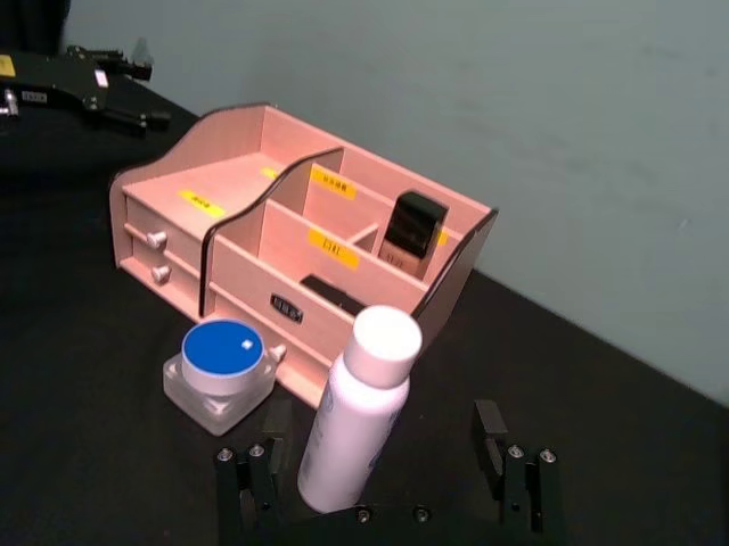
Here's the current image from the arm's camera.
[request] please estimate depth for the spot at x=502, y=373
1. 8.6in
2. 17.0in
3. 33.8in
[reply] 2
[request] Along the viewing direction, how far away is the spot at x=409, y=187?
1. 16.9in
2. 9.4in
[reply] 1
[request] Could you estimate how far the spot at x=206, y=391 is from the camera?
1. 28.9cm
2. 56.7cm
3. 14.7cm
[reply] 1
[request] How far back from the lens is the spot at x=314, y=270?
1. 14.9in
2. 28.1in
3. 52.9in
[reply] 1
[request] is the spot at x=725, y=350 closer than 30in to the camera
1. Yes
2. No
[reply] 1
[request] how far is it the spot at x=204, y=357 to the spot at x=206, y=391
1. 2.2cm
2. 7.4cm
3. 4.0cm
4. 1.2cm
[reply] 1
